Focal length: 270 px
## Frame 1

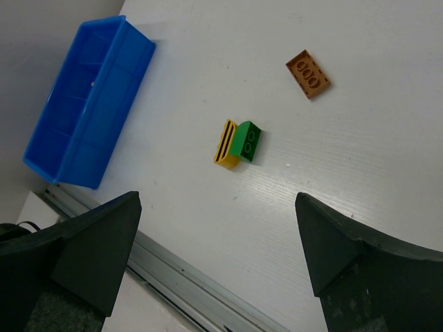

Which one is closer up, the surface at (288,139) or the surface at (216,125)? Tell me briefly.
That would be the surface at (288,139).

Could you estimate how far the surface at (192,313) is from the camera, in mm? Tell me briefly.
Looks like 353 mm.

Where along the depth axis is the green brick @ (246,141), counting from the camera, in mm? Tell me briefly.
348 mm.

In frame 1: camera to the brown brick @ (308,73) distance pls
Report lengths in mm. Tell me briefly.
344 mm from the camera.

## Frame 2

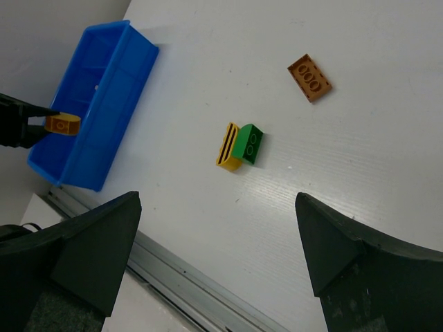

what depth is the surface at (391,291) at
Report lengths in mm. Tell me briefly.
62 mm, roughly.

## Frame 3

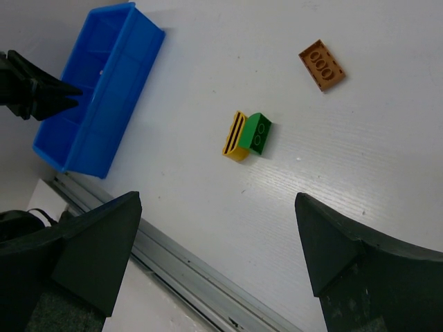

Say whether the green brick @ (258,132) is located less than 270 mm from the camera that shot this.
no

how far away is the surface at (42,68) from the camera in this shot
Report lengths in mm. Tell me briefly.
It's roughly 664 mm from the lens.

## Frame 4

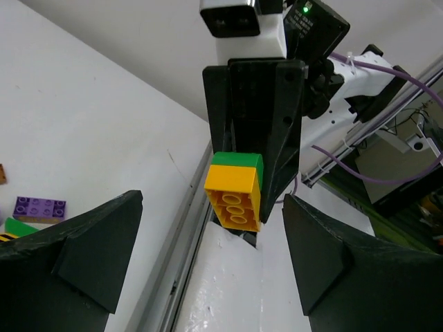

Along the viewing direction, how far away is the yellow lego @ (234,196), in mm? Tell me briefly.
The depth is 186 mm.

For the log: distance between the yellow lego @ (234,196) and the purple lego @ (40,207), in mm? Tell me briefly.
Close to 344 mm.

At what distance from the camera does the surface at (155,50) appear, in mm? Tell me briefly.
It's about 778 mm away.

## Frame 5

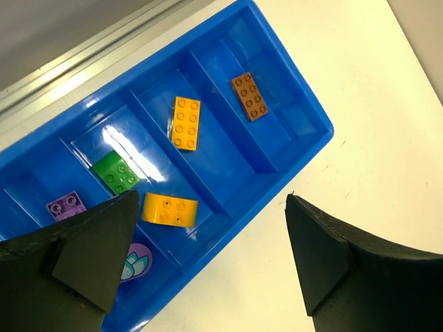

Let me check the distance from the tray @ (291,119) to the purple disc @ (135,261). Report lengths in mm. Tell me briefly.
It's about 272 mm.

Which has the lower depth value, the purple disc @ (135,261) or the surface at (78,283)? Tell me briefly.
The surface at (78,283) is closer.

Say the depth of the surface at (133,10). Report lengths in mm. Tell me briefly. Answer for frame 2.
713 mm or so.

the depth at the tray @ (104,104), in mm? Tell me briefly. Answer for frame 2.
514 mm, roughly.

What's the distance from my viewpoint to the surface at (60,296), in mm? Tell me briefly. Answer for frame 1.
The surface at (60,296) sits about 80 mm away.

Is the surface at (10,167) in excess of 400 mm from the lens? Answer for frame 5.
no

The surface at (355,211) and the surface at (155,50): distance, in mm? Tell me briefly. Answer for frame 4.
roughly 862 mm

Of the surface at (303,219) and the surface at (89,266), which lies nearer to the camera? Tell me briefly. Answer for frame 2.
Pretty sure it's the surface at (89,266).

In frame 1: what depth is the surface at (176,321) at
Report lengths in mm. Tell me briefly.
I'd say 353 mm.

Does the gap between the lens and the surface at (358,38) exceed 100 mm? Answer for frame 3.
yes

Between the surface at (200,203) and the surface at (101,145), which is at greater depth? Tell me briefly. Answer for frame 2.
Probably the surface at (101,145).

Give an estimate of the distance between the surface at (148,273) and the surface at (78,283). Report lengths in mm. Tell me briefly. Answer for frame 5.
The distance is about 241 mm.

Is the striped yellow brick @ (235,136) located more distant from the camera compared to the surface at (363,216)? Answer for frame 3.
yes

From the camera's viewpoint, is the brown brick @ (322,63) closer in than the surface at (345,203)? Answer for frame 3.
no

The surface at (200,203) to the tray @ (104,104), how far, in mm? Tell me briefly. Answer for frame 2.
Looks like 284 mm.

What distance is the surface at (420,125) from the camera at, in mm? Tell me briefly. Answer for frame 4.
It's about 638 mm away.

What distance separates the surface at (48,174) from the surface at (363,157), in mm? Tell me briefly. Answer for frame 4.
About 4255 mm apart.

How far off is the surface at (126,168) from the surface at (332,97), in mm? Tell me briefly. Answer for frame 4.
They're about 400 mm apart.

